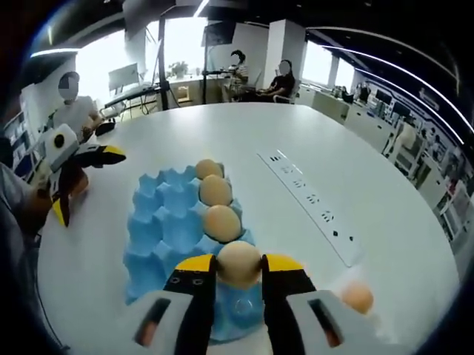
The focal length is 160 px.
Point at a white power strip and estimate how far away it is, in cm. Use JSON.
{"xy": [346, 243], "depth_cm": 18.7}
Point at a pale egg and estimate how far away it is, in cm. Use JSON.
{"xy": [221, 222], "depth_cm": 15.6}
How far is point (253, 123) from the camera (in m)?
0.489
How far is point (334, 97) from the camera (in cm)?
203.2
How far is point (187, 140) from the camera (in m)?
0.375
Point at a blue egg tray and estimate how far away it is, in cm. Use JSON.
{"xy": [165, 223], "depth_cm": 16.0}
